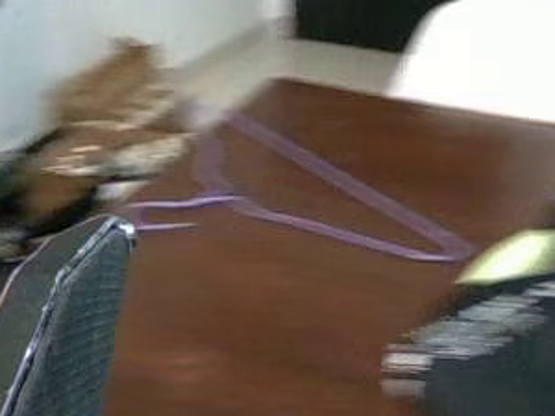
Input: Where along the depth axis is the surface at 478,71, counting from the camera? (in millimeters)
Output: 904 millimeters
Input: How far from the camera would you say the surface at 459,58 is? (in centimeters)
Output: 91.6 centimeters
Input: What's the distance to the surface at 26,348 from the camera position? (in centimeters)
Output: 7.9 centimeters
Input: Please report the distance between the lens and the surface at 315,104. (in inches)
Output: 33.3 inches
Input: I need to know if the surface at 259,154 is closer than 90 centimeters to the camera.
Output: yes
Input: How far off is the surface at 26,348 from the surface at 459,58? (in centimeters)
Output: 89.6 centimeters
